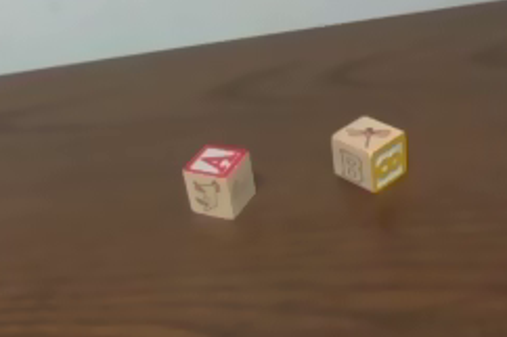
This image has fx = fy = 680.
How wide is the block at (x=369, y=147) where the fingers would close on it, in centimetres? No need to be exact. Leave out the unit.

5

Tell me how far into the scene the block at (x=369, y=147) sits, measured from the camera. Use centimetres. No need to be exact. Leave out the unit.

38

